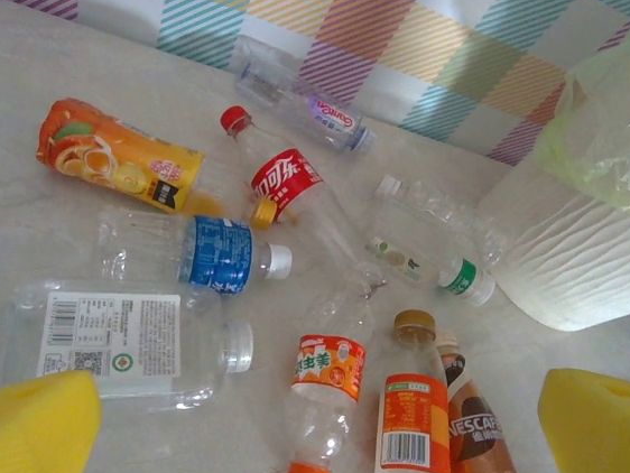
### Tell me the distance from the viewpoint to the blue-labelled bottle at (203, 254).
About 34.0 cm from the camera.

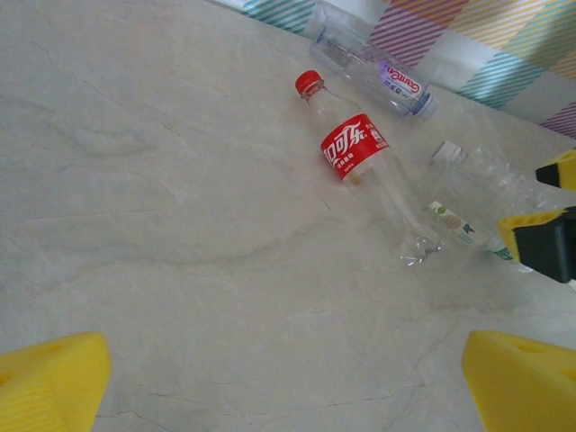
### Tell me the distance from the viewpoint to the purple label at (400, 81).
About 43.4 cm from the camera.

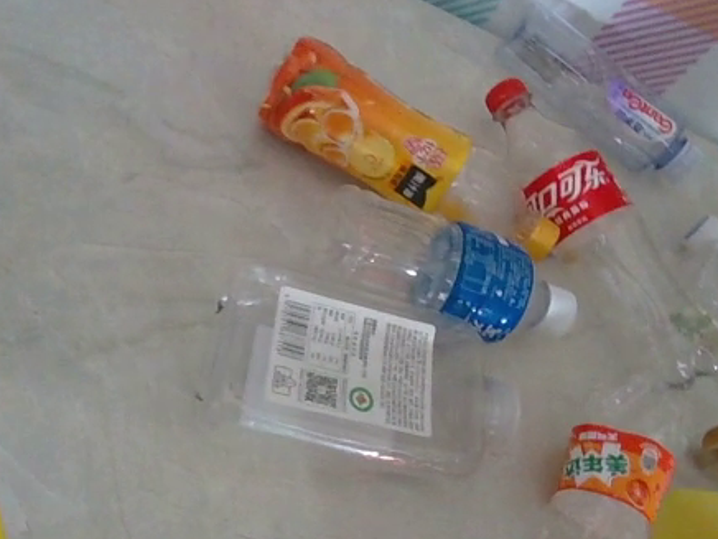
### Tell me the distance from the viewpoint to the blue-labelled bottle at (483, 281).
About 35.6 cm from the camera.

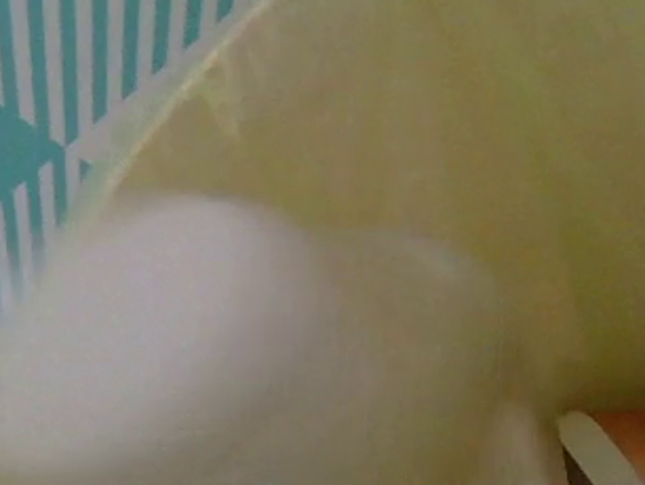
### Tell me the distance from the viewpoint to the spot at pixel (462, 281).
About 20.2 cm from the camera.

